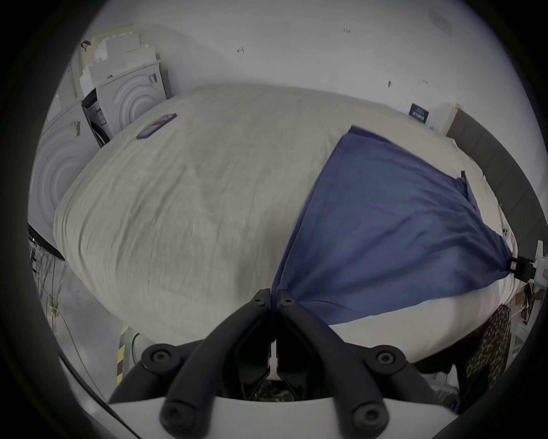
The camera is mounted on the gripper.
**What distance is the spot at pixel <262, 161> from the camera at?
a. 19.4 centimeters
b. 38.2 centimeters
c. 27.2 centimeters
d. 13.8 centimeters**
c

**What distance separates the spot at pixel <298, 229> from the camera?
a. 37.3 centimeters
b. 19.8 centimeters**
b

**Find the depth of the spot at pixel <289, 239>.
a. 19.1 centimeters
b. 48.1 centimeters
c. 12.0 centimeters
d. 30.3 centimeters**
a

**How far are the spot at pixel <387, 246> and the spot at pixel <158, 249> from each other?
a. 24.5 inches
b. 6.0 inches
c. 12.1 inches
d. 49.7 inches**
c

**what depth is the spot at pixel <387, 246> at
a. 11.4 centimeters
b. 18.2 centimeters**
b

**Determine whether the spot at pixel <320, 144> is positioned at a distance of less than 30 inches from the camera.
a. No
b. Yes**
b

